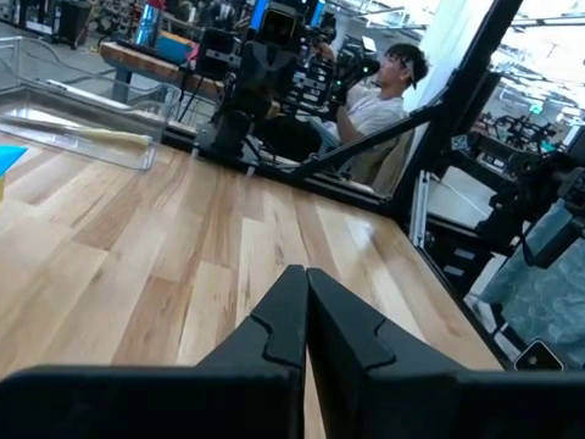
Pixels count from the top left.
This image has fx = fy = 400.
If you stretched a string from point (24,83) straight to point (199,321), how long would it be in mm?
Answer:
588
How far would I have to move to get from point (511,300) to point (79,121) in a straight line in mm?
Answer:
3045
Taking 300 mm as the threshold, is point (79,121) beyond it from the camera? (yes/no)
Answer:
Yes.
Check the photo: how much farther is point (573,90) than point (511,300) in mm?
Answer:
1073
